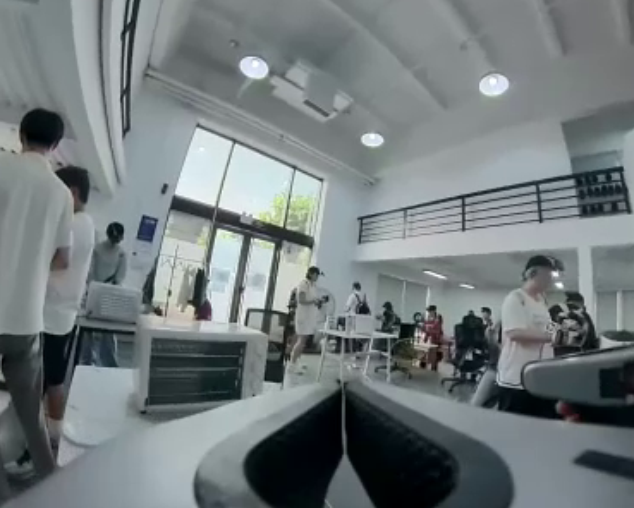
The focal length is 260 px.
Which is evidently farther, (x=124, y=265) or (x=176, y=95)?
(x=176, y=95)

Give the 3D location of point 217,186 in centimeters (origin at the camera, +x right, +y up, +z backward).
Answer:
(-212.6, 143.4, -529.2)

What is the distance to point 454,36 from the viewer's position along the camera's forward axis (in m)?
3.433

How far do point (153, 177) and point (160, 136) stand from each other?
873 mm

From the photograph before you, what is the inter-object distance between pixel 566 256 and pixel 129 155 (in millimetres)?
8233

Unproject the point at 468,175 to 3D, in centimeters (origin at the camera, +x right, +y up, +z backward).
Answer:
(327.9, 172.6, -498.7)

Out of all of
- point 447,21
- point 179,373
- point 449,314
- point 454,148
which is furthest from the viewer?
point 449,314

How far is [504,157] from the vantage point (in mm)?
4436

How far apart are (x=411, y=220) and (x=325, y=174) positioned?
253.1cm

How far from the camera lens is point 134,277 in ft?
13.519

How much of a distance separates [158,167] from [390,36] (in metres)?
4.953

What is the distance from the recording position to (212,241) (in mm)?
5162

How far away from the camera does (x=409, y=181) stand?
6147 mm

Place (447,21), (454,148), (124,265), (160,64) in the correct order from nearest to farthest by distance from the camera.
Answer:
1. (124,265)
2. (447,21)
3. (160,64)
4. (454,148)

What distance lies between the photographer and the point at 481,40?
3.301 metres

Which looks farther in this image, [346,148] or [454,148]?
[346,148]

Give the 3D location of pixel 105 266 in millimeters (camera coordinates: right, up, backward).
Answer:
(-2165, -131, -2291)

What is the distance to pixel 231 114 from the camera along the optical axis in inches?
197.15

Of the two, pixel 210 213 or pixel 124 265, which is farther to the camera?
pixel 210 213

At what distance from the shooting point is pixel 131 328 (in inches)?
69.20

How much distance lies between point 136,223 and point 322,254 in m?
4.045

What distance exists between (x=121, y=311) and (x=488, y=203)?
593.8 cm

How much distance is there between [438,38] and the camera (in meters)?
3.566
